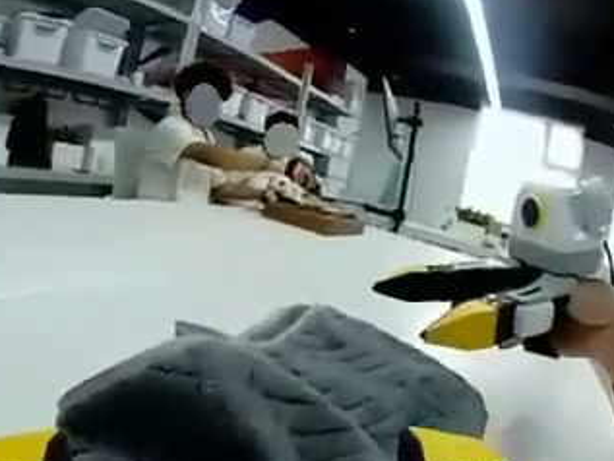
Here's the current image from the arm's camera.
**Can you tell how far the point at (487, 326) is from the camera in feet? Digits only.**
0.8

**Next, the distance between the point at (446, 272) and the point at (276, 425). In feet, please. Digits only.**
0.8

**Checking: how far is the point at (446, 272) from my camera right now in feet? Digits only.**
1.1

**Does the gap between the lens and the point at (276, 425) exceed 0.25 feet? (Y/N)**
Y

**distance the point at (35, 152) and the point at (28, 30)
In feet, please. Digits only.**
2.5

**quick q: the point at (492, 30) under 19 feet from the cam? (Y/N)**
Y

**What is the distance between the camera and the point at (57, 121) in feet? Digits only.**
7.8

**Which lies at the greater depth: the point at (28, 30) or the point at (35, 152)?**
point at (35, 152)

